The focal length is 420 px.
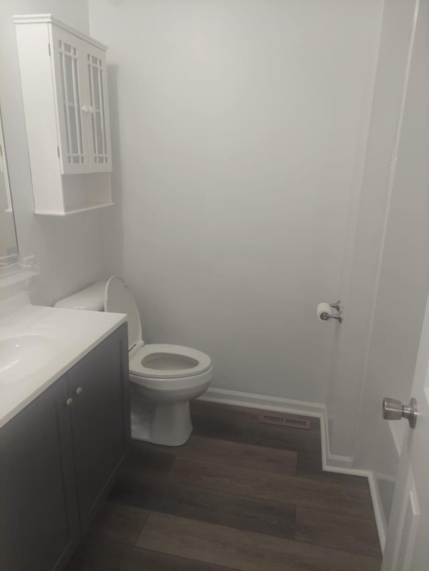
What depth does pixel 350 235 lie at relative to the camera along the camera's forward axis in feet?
7.00

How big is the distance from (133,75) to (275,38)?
78 centimetres

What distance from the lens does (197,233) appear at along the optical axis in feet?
8.18

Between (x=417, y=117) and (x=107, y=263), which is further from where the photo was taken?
(x=107, y=263)

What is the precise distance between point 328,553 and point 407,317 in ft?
3.41

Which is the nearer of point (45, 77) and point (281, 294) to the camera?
point (45, 77)

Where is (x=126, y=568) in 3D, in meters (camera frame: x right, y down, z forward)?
(-0.34, 1.10, 1.64)

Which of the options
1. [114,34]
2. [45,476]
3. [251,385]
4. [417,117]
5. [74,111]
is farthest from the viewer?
[251,385]

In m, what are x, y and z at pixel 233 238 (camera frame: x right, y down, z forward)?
(0.11, -0.27, 2.46)

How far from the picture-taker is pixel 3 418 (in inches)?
44.3

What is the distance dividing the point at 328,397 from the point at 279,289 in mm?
718

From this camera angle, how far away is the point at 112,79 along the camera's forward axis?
2348 mm

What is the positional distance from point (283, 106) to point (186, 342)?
1504 mm

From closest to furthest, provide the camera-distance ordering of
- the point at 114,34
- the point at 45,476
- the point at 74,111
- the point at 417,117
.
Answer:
the point at 45,476, the point at 417,117, the point at 74,111, the point at 114,34

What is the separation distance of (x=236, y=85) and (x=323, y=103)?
1.51 ft

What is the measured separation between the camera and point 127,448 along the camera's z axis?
202 centimetres

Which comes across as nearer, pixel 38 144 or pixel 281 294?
pixel 38 144

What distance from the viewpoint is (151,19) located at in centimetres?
222

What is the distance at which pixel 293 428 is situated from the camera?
252 centimetres

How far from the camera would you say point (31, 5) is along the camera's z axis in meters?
1.80

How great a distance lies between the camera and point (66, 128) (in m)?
1.87

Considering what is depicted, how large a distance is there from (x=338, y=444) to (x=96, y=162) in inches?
75.0

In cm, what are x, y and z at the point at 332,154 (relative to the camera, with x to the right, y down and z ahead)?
(62, -69, 221)
